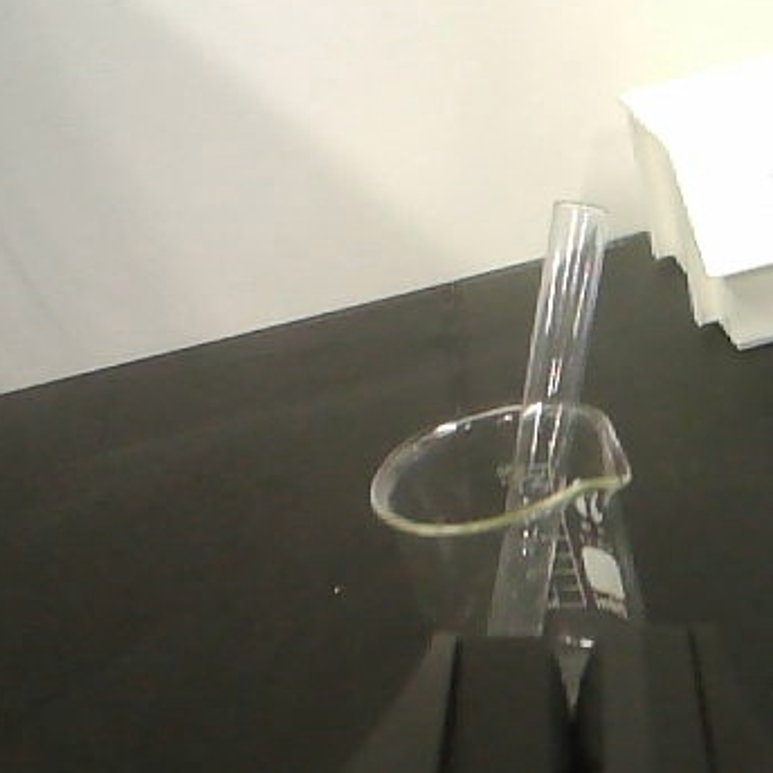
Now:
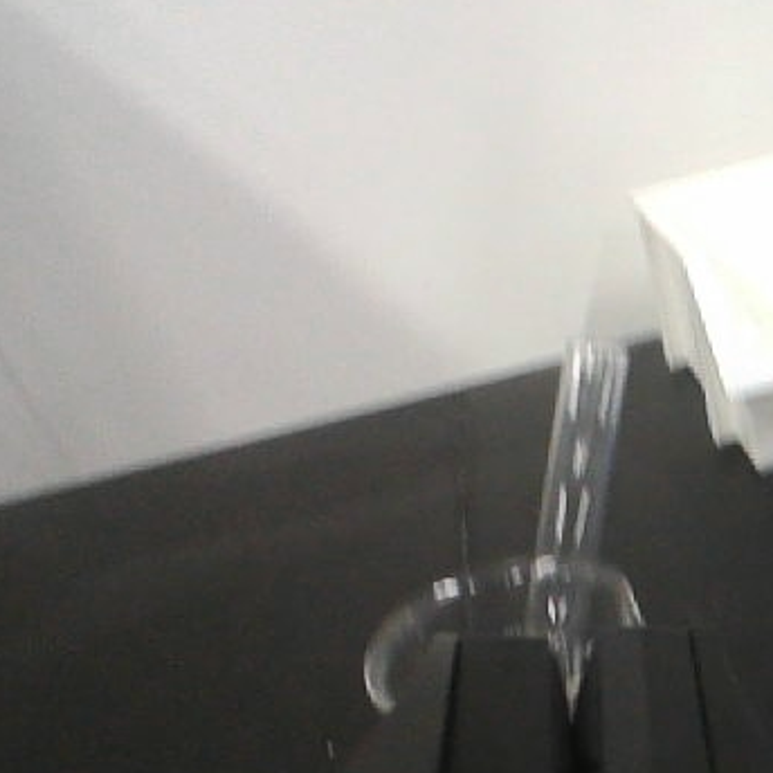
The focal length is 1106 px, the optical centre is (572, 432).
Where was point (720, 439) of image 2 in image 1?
[701, 318]
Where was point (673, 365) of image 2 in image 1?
[658, 253]
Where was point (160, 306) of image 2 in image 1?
[160, 199]
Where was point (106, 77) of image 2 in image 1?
out of view
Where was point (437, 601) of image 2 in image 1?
[435, 435]
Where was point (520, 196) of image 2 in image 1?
[511, 93]
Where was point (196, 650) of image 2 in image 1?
[205, 512]
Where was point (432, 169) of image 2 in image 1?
[425, 64]
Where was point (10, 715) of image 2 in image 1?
[31, 569]
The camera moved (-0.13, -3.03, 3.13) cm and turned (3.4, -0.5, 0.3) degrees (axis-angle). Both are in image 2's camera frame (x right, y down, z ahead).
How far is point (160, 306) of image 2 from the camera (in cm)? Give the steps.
Match in image 1: (160, 199)
Lens distortion: small
Corrected for the turn = (160, 199) rotated by (-3.4, 0.5, -0.3) degrees = (174, 269)
Parallax in y = 269 - 306 = -37 px
Pixels from centre = 269 - 432 = -163 px
Depth = (focal length * move down - pixels from centre * move ahead) / parallax = (1106 * (-3.03) - (-163) * 3.13) / (-37) = (-3351.18 - (-510.19)) / (-37) = -2840.99 / (-37) = 76.8 cm
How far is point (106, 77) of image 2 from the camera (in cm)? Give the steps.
Match in image 1: out of view, so can't triangulate
Depth by eye ≈ 72.5 cm
